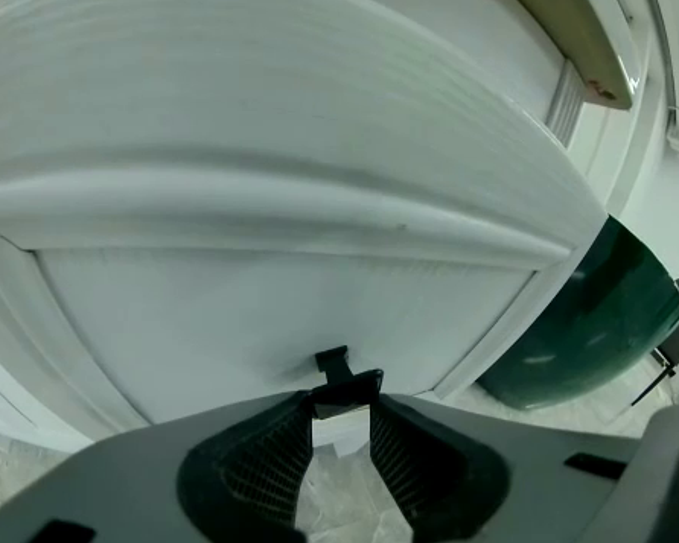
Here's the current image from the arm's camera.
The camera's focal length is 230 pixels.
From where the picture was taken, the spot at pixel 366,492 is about 41.5cm away.
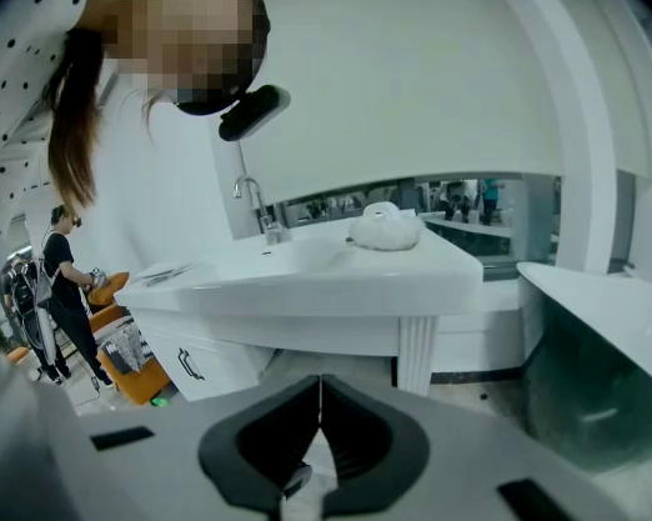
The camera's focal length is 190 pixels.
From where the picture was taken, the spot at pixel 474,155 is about 60.0cm away.
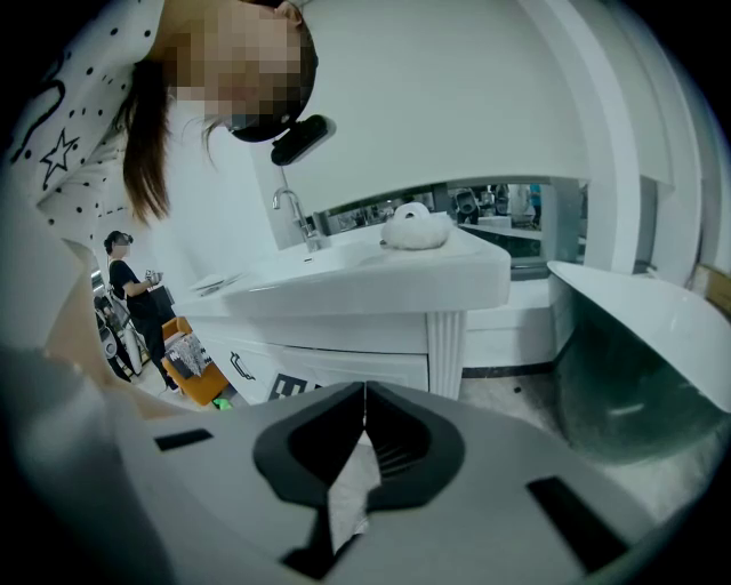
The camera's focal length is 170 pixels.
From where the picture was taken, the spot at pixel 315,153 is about 65.9cm away.
